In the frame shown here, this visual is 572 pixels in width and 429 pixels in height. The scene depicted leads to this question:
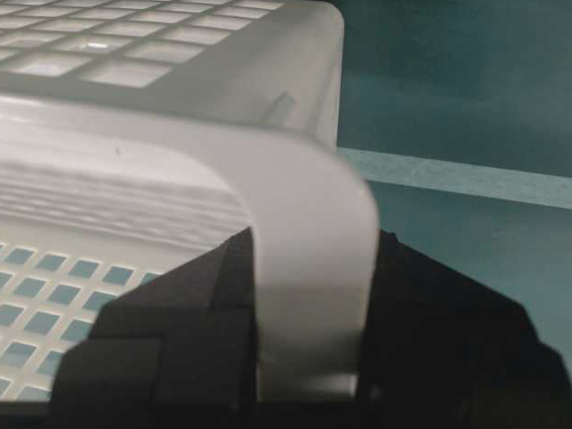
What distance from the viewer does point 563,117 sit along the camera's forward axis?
180 mm

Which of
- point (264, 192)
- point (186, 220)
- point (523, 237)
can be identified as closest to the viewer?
point (264, 192)

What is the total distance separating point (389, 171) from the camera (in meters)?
0.204

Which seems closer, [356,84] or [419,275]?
[419,275]

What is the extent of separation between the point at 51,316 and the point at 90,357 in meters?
0.166

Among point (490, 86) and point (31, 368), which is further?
point (31, 368)

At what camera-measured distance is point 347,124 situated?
19.8 cm

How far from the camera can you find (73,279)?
243mm

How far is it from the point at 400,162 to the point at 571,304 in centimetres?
8.3

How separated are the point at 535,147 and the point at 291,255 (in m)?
0.124

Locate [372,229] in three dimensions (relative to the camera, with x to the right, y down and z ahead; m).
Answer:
(0.013, 0.002, 0.091)

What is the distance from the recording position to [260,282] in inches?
3.84

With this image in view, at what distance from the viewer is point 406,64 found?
0.601ft

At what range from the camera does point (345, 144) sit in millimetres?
202

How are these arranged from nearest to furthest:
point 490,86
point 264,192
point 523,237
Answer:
point 264,192 < point 490,86 < point 523,237

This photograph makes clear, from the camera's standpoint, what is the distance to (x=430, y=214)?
8.23 inches

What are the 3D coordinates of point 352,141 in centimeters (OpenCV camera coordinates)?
(2.2, -2.5, 20.1)

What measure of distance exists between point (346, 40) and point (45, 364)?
0.155m

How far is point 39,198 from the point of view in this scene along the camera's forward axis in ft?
0.817

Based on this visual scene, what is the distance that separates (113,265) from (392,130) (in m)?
0.127

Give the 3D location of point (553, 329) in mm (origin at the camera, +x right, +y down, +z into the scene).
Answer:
(100, 43, 223)

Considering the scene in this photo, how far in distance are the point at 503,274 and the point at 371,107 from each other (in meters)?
0.079

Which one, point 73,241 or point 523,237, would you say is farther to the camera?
point 73,241
